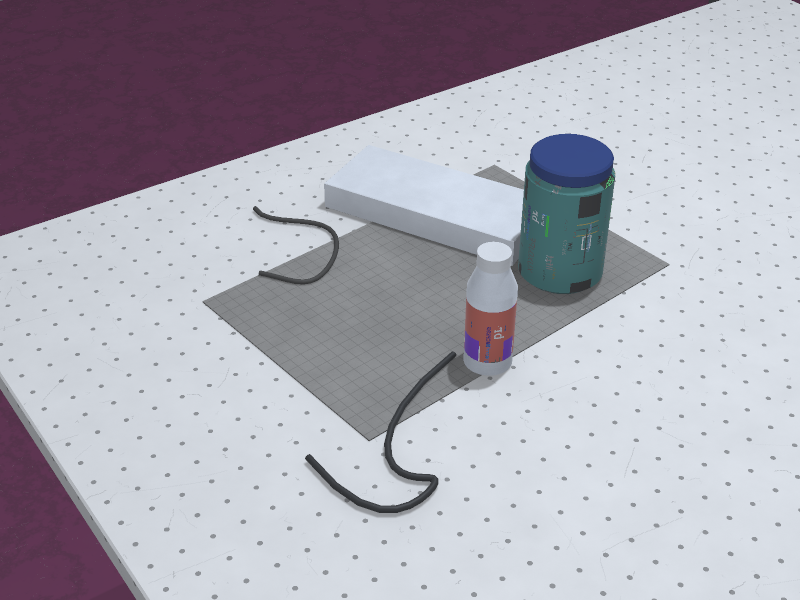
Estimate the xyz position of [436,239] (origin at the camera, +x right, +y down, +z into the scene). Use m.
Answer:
(0.038, -0.063, 1.290)

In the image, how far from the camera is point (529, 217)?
1.187 metres

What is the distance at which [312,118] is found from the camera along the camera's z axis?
334.2 centimetres

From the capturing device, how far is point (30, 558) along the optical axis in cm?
211.6

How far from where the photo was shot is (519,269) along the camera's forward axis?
1240mm

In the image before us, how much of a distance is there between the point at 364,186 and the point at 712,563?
1.855 ft

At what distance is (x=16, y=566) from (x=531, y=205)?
1326 millimetres

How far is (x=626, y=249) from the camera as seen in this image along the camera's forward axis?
128.4 centimetres

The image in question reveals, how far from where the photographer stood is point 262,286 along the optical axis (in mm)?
1230

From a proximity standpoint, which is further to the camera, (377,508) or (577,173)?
(577,173)

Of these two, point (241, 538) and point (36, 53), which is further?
point (36, 53)

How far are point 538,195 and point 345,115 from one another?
2.248 metres

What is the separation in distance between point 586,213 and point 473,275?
0.486ft

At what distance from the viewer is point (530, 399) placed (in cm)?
110.1

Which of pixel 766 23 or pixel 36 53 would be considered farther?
pixel 36 53

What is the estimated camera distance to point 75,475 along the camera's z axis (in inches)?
40.31

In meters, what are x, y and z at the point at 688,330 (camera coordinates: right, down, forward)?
(0.276, 0.029, 1.180)

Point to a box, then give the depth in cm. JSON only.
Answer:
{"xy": [427, 200], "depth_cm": 130.0}
